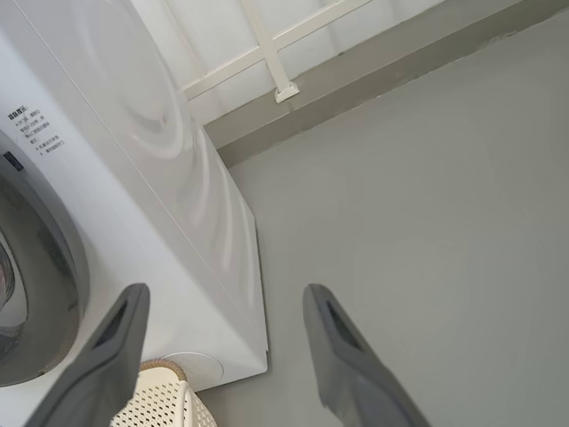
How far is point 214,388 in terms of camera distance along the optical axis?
0.613 metres

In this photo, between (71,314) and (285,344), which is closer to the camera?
(71,314)

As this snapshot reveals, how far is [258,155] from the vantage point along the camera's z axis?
3.838 feet

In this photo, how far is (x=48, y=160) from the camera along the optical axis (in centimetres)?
34.2

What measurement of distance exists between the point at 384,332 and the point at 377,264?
0.432ft

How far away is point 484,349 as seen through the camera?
1.678 ft

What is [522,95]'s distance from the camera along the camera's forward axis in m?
0.857

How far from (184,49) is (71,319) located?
94.7cm

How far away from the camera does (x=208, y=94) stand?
1246mm

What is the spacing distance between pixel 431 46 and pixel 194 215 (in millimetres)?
827

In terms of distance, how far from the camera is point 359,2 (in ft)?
3.723

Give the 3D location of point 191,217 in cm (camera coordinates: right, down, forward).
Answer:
(-12.6, 0.7, 51.5)

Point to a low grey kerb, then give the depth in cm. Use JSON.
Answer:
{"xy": [420, 42], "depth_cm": 108.4}

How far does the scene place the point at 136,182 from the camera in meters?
0.401

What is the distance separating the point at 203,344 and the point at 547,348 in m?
0.412

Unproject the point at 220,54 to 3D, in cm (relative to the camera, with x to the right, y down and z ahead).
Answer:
(-19.3, -47.3, 116.0)

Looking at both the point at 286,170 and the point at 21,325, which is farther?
the point at 286,170

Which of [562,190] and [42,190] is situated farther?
[562,190]
